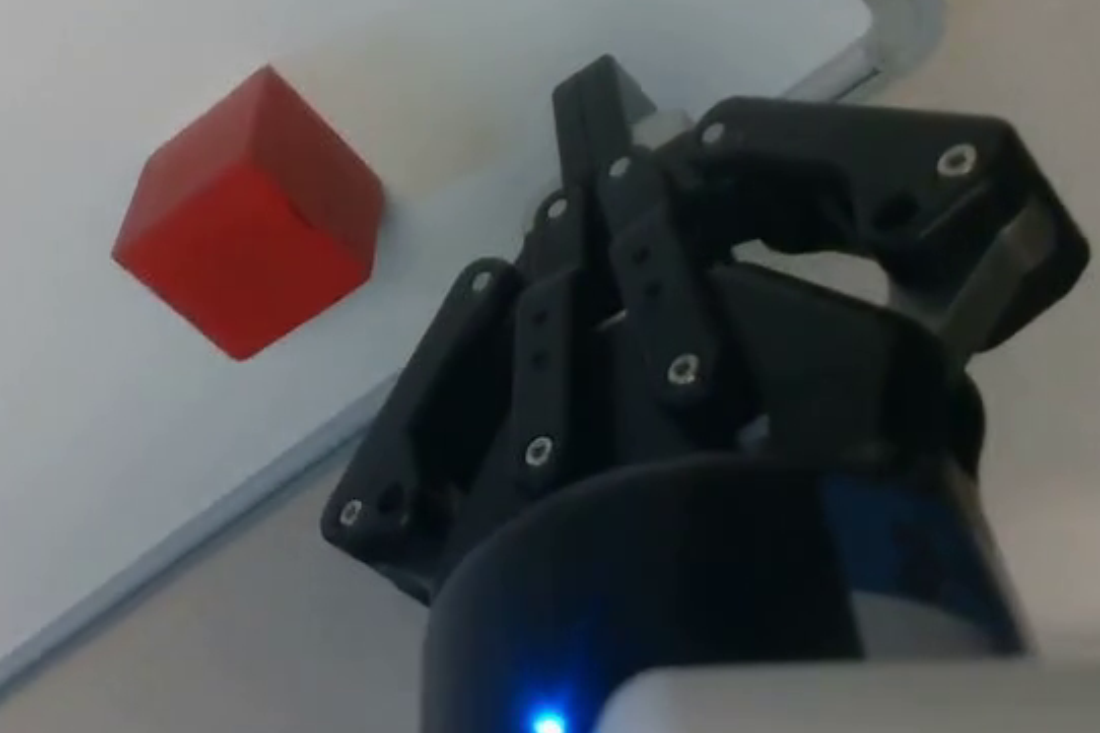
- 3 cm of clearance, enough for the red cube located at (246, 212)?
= no
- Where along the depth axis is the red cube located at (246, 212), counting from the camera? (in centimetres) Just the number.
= 30.9
